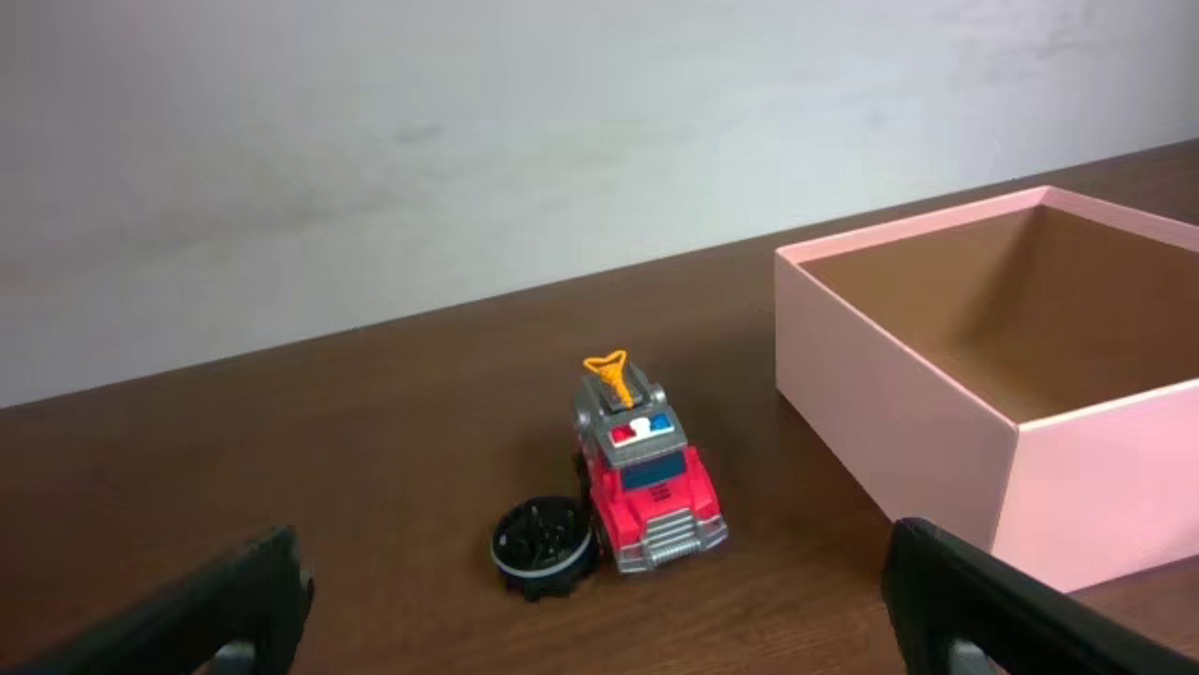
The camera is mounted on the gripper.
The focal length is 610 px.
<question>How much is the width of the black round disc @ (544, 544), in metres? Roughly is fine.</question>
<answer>0.05 metres</answer>
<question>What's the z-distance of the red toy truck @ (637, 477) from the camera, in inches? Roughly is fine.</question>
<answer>11 inches</answer>
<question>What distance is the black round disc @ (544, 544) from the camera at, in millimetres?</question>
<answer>303 millimetres</answer>
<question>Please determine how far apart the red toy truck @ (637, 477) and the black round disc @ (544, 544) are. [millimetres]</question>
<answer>62 millimetres</answer>
